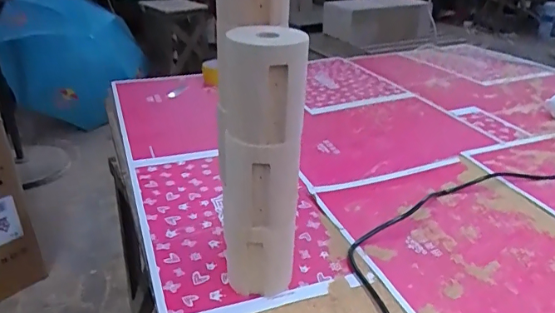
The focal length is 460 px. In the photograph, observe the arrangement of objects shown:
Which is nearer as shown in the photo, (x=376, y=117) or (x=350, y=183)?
(x=350, y=183)

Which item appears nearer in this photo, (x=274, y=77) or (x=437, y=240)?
(x=274, y=77)

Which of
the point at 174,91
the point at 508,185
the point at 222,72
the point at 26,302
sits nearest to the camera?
the point at 222,72

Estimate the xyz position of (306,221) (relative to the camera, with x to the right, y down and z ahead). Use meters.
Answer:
(0.044, 0.097, 0.690)

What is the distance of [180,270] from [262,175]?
0.193 m

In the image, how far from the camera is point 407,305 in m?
0.542

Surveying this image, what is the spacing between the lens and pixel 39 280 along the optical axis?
1.525 m

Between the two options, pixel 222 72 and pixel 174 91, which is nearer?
pixel 222 72

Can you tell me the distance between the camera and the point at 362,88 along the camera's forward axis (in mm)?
1272

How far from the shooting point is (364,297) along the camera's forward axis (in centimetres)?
55.5

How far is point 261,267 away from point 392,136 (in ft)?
1.869

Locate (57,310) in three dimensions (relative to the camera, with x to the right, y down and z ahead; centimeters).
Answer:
(-68.8, 48.0, 145.2)

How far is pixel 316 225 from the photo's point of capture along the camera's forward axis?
0.687 metres

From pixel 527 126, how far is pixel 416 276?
616mm

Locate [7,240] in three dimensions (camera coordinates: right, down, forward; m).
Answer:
(-0.847, 0.261, 1.453)

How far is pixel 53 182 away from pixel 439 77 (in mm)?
1713

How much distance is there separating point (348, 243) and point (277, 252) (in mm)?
154

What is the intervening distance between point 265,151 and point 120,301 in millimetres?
1203

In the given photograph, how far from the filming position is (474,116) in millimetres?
1072

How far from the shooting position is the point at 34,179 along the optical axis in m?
2.114

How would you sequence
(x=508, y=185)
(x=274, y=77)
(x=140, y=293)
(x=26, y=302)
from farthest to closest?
(x=26, y=302)
(x=140, y=293)
(x=508, y=185)
(x=274, y=77)

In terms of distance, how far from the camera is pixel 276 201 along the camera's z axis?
49.3 centimetres

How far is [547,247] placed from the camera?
2.095 ft
